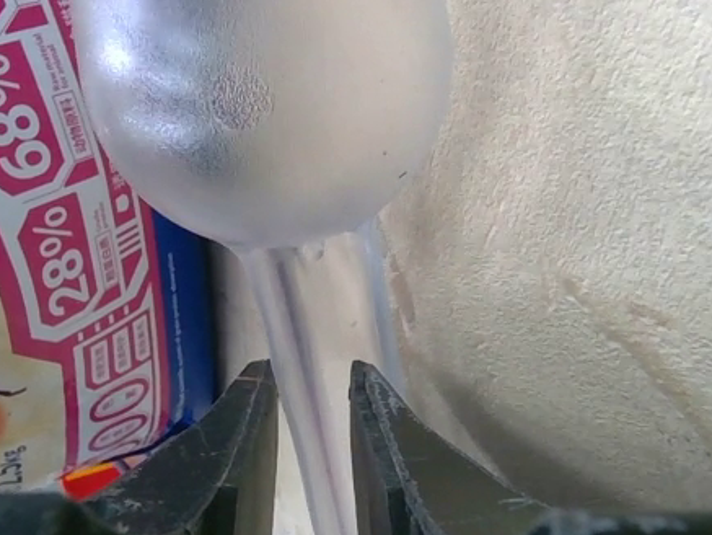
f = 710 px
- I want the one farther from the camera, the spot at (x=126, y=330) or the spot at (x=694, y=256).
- The spot at (x=126, y=330)
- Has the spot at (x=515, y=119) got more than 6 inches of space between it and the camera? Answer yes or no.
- No
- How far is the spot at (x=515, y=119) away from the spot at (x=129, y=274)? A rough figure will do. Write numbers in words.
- Seven inches
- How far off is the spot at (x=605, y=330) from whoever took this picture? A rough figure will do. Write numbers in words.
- Four inches
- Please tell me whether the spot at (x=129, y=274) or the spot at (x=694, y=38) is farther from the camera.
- The spot at (x=129, y=274)
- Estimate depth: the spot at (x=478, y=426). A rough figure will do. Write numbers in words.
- Six inches
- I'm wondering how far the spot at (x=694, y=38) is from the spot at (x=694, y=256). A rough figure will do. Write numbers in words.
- One inch
